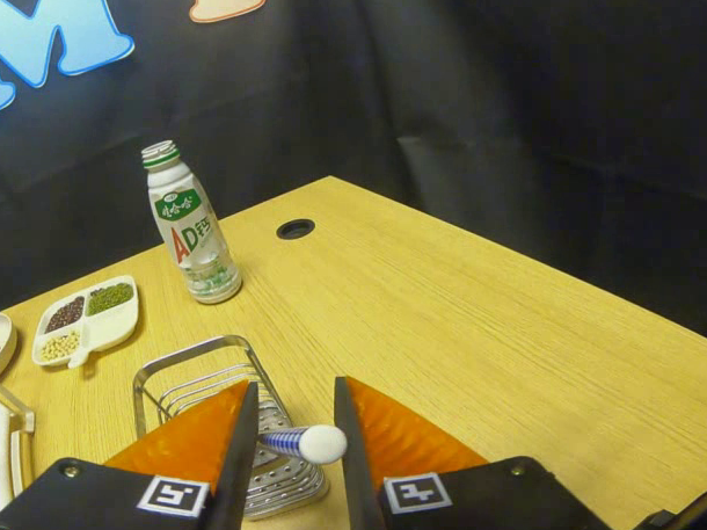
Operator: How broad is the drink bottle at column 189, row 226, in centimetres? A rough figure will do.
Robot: 6 centimetres or so.
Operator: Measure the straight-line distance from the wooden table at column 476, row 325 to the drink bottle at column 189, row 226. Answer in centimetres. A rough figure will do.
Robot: Somewhere around 27 centimetres.
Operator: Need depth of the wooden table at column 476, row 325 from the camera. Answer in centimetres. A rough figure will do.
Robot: The camera is 26 centimetres from the wooden table at column 476, row 325.
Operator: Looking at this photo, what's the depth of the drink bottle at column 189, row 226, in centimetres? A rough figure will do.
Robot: Depth: 35 centimetres.
